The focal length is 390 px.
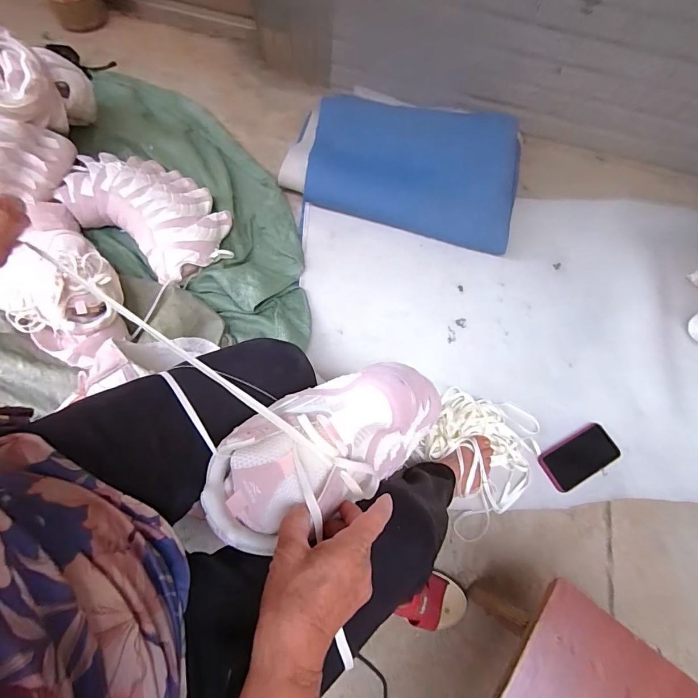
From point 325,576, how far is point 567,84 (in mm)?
1271

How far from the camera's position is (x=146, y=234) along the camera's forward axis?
807mm

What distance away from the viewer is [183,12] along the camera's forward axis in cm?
123.8

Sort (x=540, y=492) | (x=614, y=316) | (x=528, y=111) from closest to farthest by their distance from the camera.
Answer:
1. (x=540, y=492)
2. (x=614, y=316)
3. (x=528, y=111)

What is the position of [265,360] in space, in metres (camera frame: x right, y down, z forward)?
(-0.094, 0.013, 0.440)

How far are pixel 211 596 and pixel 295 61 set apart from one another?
4.528ft

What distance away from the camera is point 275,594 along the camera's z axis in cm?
26.0

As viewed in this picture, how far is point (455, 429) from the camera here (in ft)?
2.55

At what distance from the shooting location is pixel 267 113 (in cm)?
111.4

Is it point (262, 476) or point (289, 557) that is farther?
point (262, 476)

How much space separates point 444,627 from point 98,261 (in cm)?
93.8

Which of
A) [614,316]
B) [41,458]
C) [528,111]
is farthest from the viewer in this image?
[528,111]

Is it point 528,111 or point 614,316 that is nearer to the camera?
point 614,316

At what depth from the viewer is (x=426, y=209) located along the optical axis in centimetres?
99.9

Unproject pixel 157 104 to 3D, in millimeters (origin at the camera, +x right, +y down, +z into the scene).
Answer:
(-538, -686, 1096)

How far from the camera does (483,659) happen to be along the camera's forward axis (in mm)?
670

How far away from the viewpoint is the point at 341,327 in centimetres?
89.6

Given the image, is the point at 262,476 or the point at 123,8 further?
the point at 123,8

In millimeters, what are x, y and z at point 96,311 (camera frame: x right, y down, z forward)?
(-491, -73, 760)

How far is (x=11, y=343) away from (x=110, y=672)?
773 millimetres

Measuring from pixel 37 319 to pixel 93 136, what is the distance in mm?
597

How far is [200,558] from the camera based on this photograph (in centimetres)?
39.5

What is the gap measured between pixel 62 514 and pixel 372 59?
1.27m
